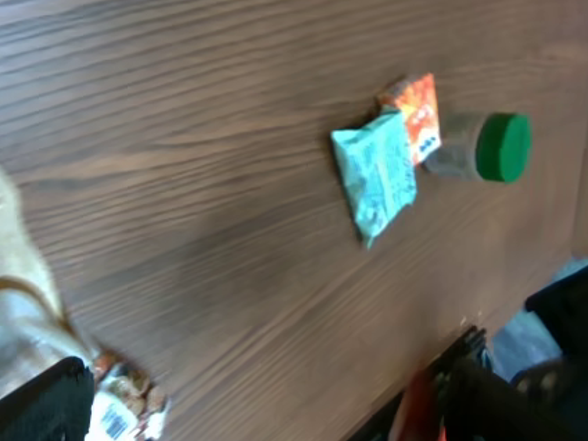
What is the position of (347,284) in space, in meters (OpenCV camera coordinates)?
(0.051, 0.062, 0.440)

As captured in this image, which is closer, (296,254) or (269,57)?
(269,57)

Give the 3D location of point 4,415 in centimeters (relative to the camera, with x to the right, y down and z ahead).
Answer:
(-4.3, 2.9, 6.4)

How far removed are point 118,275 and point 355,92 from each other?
0.814 feet

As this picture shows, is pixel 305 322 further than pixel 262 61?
Yes

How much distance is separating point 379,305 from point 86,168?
0.339m

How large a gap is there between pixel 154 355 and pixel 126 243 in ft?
0.281

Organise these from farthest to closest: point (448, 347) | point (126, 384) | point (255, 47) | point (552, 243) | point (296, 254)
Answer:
point (552, 243), point (448, 347), point (296, 254), point (255, 47), point (126, 384)

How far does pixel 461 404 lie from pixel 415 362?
20.43 inches

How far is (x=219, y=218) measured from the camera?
12.57 inches

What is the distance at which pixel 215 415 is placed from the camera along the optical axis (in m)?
0.355

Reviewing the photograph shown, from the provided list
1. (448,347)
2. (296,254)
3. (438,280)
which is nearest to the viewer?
(296,254)

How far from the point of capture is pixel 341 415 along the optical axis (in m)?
0.481

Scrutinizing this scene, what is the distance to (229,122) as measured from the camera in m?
0.309

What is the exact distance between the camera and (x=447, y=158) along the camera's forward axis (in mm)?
459

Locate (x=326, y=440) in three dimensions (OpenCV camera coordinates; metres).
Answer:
(0.033, 0.230, 0.472)

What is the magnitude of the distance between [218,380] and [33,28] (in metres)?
0.269

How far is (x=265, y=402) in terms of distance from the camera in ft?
1.292

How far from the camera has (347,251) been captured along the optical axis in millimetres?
429

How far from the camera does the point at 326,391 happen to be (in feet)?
1.491

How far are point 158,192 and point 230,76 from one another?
92 mm

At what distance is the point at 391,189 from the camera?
16.61 inches
